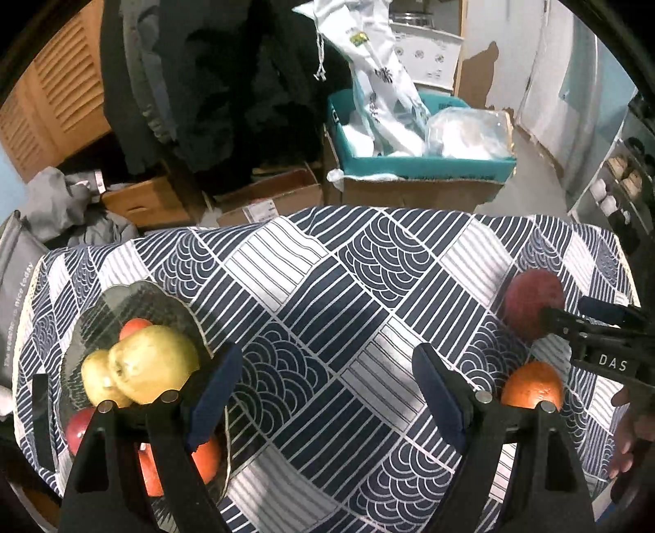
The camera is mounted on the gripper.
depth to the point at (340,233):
9 inches.
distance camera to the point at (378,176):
14 inches.
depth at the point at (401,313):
8 inches.
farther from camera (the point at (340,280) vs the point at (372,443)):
The point at (340,280).
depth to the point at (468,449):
2 inches.
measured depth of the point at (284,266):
9 inches.
